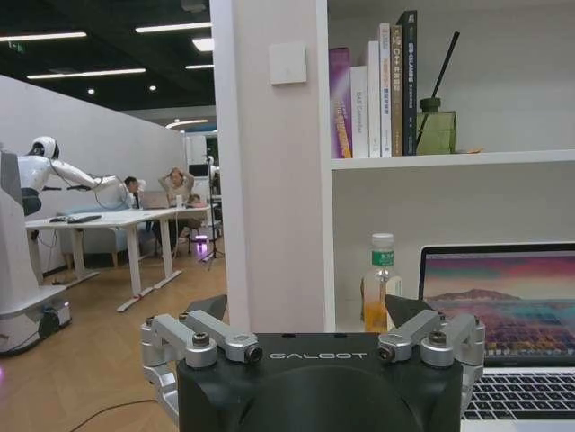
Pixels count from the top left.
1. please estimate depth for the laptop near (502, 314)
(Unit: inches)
Maybe 20.7in.
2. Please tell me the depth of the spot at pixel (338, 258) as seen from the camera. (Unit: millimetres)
That's 883mm.
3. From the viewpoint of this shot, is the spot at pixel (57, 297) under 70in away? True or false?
false
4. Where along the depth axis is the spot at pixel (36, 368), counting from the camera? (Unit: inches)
Looks like 80.1in.
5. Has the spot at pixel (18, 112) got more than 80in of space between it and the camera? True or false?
true
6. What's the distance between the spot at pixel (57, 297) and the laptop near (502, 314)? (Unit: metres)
~2.865m
